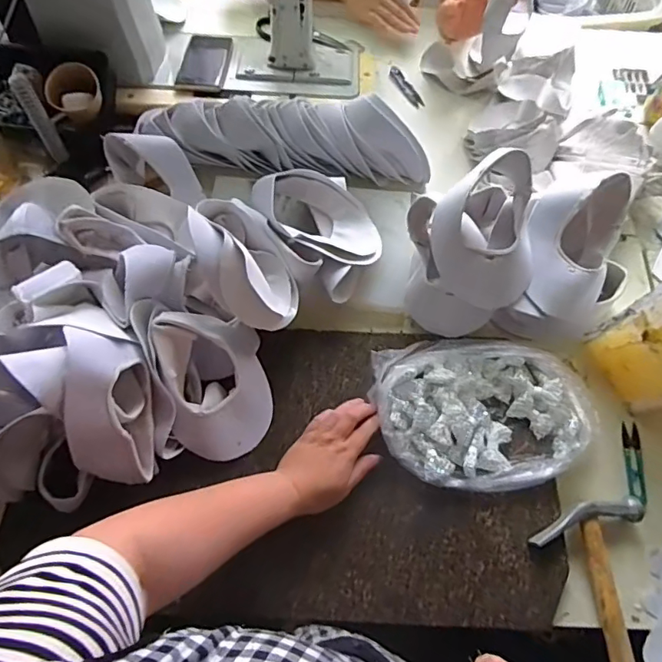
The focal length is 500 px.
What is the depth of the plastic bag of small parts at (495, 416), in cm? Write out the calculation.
Edges: (378, 416), (594, 416)
True size ~ 26.5 cm
Size in the image = 594 - 378 = 216 px
Distance from the camera = focal length * true size / size in the image = 500 * 26.5 / 216 = 61.3 cm
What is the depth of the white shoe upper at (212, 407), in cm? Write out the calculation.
Edges: (193, 313), (229, 461)
True size ~ 17.9 cm
Size in the image = sqrt((229 - 193)**2 + (461 - 313)**2) = 152 px
Distance from the camera = focal length * true size / size in the image = 500 * 17.9 / 152 = 58.9 cm
